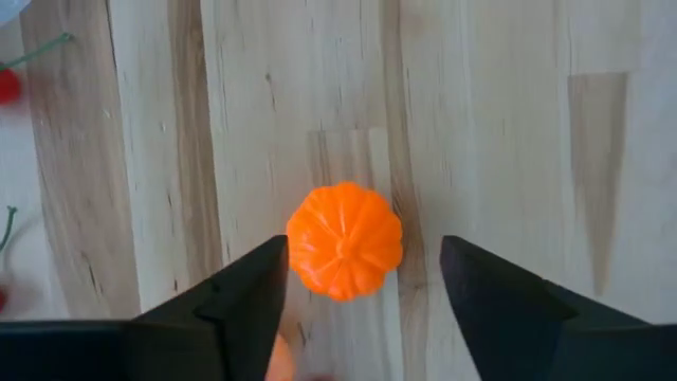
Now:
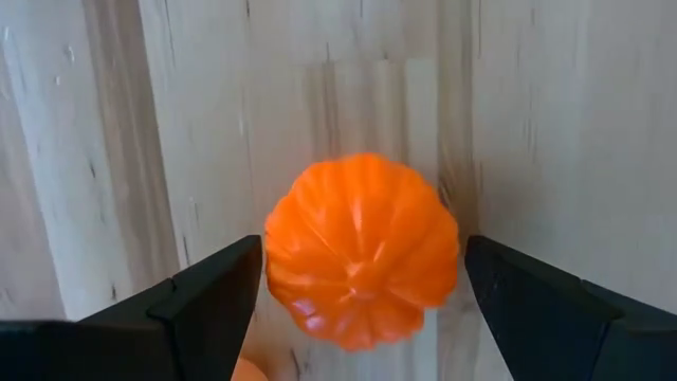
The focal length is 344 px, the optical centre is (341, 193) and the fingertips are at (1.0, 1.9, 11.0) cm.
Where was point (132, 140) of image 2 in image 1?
[197, 179]
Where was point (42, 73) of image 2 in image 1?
[144, 138]
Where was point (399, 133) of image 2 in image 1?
[366, 171]
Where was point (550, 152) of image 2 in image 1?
[461, 181]
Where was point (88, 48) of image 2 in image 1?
[175, 123]
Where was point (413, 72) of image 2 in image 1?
[373, 135]
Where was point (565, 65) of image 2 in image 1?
[463, 128]
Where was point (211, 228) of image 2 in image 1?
[246, 233]
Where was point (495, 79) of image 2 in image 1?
[422, 138]
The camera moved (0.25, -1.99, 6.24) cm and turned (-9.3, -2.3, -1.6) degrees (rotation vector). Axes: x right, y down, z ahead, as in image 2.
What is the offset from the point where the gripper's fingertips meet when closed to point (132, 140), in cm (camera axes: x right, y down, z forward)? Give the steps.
In image 1: (197, 179)
Lens distortion: small
Corrected for the turn = (197, 179) rotated by (9.3, 2.3, 1.6) degrees = (211, 119)
Shift in x = 211 - 132 = 79 px
Pixels from centre = 211 - 341 = -130 px
Depth = (focal length * move right - pixels from centre * move ahead) / shift = (344 * 0.25 - (-130) * 6.24) / 79 = (86 - (-811.2)) / 79 = 897.2 / 79 = 11.4 cm
Right of the camera = (x - centre x) * depth / focal length = (132 - 341) * 11.4 / 344 = -6.9 cm
Down from the camera = (y - centre y) * depth / focal length = (140 - 193) * 11.4 / 344 = -1.8 cm
From the fingertips = (right, down, depth) - fingertips = (-6.9, -1.8, 11.4) - (1.0, 1.9, 11.0) = (-7.9, -3.7, 0.4) cm
Between the fingers? no
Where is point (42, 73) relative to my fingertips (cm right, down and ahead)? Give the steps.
In image 1: (144, 138)
Lens distortion: small
Corrected for the turn = (144, 138) rotated by (9.3, 2.3, 1.6) degrees = (157, 75)
Shift in x = 157 - 42 = 115 px
Pixels from centre = 157 - 341 = -184 px
Depth = (focal length * move right - pixels from centre * move ahead) / shift = (344 * 0.25 - (-184) * 6.24) / 115 = (86 - (-1148.16)) / 115 = 1234.16 / 115 = 10.7 cm
Right of the camera = (x - centre x) * depth / focal length = (42 - 341) * 10.7 / 344 = -9.3 cm
Down from the camera = (y - centre y) * depth / focal length = (73 - 193) * 10.7 / 344 = -3.7 cm
From the fingertips = (right, down, depth) - fingertips = (-9.3, -3.7, 10.7) - (1.0, 1.9, 11.0) = (-10.3, -5.6, -0.3) cm
Between the fingers? no
